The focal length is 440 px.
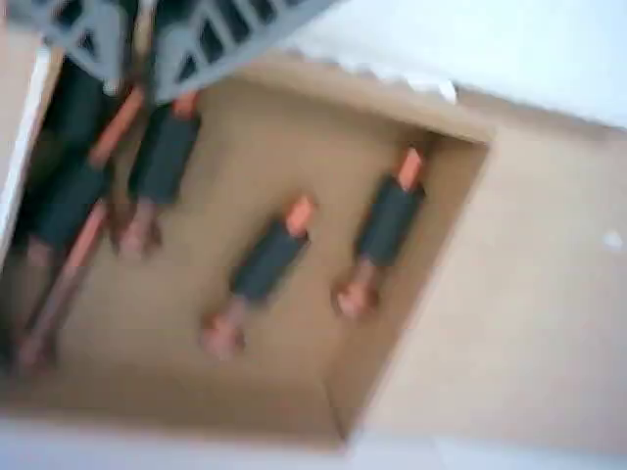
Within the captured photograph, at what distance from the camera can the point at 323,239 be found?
25.0 centimetres

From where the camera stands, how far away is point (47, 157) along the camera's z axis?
201mm

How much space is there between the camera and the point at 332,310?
0.909ft

